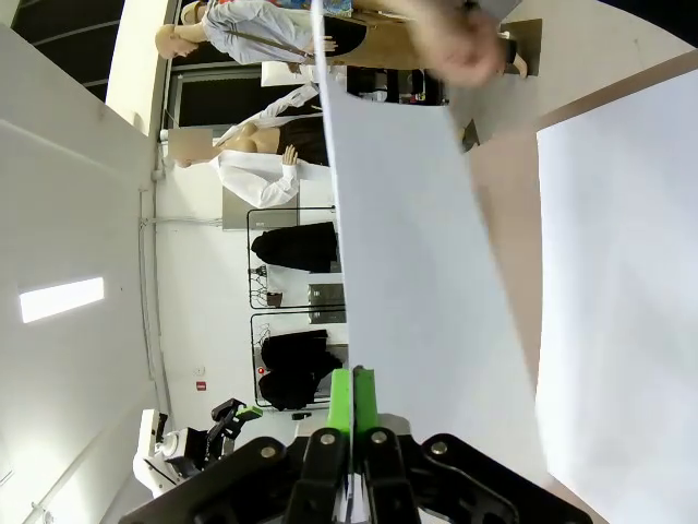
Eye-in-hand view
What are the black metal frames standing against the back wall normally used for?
Hanging clothes

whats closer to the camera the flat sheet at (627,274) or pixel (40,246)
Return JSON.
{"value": "flat sheet at (627,274)"}

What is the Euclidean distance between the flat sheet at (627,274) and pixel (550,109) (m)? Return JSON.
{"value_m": 1.5}

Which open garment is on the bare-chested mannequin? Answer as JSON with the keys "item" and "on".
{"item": "white shirt", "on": "mannequin"}

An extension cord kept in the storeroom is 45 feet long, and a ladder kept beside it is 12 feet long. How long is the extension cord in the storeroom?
The extension cord is 45 feet long.

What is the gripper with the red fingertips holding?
The fingertips are green; it holds a white sheet.

